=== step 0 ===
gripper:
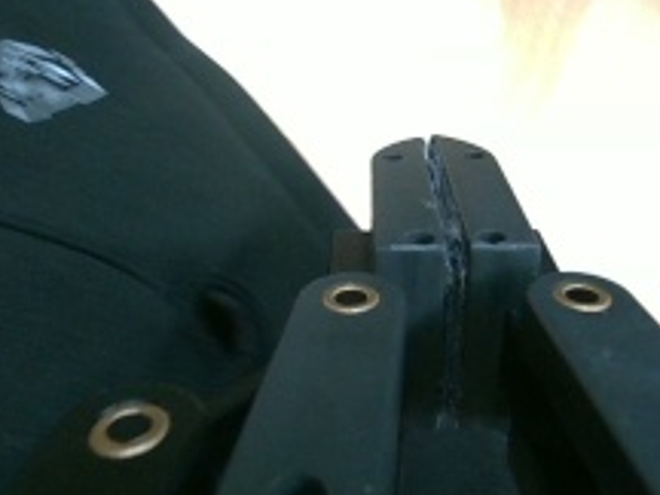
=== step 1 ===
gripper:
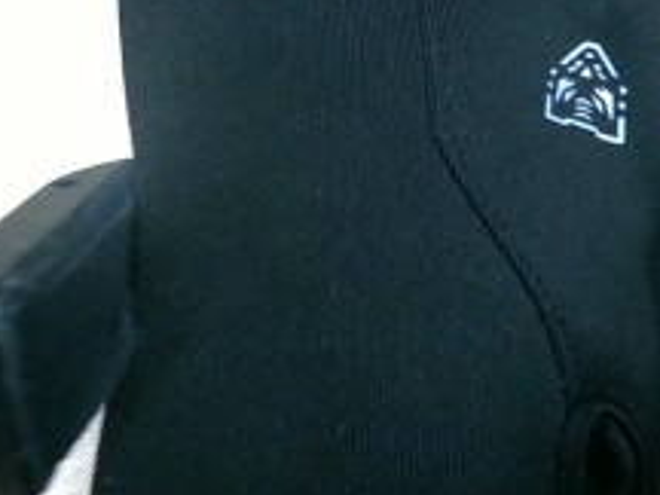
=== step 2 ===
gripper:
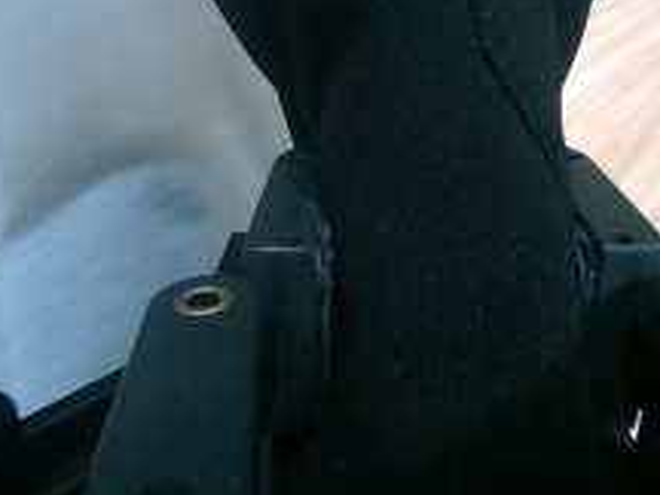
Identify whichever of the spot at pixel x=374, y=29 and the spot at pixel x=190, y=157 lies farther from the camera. The spot at pixel x=190, y=157.
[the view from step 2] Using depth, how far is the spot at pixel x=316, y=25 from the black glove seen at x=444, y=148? 2.5cm.
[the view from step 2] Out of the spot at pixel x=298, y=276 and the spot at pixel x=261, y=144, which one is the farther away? The spot at pixel x=261, y=144.
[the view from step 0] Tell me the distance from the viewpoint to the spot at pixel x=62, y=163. 13.7cm.
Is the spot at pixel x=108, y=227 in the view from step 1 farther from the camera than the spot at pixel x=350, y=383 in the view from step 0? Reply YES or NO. YES.
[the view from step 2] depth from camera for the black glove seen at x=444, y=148 8.2cm.
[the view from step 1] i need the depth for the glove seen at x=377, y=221 9.6cm.
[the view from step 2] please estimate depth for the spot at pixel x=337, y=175 8.8cm.
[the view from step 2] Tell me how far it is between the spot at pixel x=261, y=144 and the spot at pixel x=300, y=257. 23.2cm.
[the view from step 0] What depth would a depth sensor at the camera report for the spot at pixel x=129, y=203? 13.8cm.
